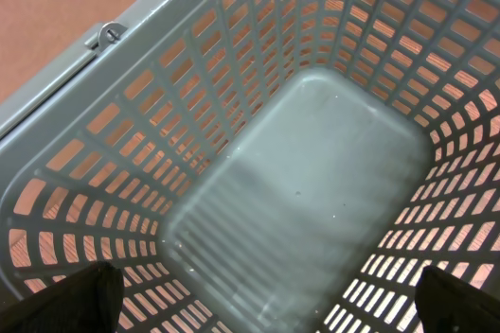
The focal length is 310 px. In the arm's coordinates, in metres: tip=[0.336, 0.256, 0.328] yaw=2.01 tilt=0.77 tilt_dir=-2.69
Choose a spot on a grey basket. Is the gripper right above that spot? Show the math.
Grey basket: pixel (388, 169)
Going straight down, the gripper lands at: (265, 272)
Offset right in the picture: about 0.152 m
Offset up in the picture: about 0.122 m
Picture right, in the arm's axes = (cos(yaw), sin(yaw)) = (cos(2.01), sin(2.01)) = (-0.425, 0.905)
Picture up, in the arm's axes = (-sin(yaw), cos(yaw)) = (-0.905, -0.425)
Move = offset right * picture right + offset up * picture up = 0.152 * (-0.425, 0.905) + 0.122 * (-0.905, -0.425) = (-0.175, 0.086) m
Target = tip + move = (0.336, 0.256) + (-0.175, 0.086) = (0.161, 0.342) m
Length of the move = sqrt((-0.175)^2 + 0.086^2) = 0.195 m
Lined up (within 0.02 m)? 0.195 >= 0.02, so no
